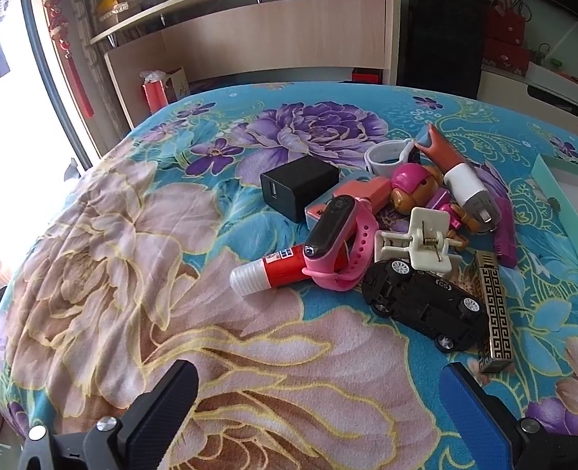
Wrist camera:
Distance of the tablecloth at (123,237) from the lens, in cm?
24.1 cm.
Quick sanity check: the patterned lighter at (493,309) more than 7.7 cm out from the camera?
Yep.
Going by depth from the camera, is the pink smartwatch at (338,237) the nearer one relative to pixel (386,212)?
Yep.
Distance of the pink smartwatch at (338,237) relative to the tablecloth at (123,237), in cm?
20.3 cm.
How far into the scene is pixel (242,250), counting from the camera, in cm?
20.9 cm.
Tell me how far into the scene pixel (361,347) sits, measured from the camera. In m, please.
0.147 m.
